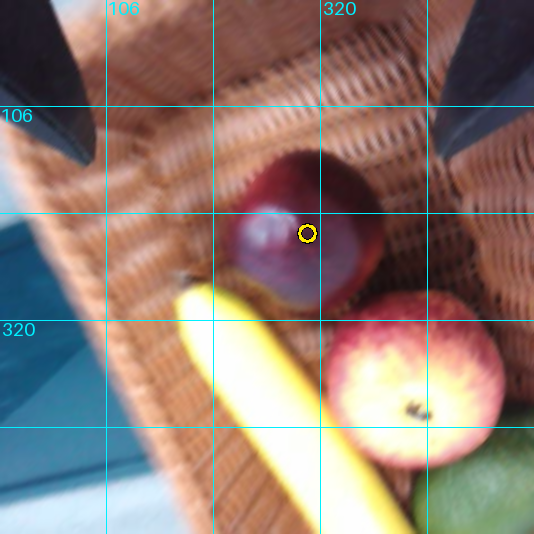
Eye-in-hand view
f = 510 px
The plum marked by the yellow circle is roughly two inches across.
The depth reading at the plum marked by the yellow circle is seven inches.
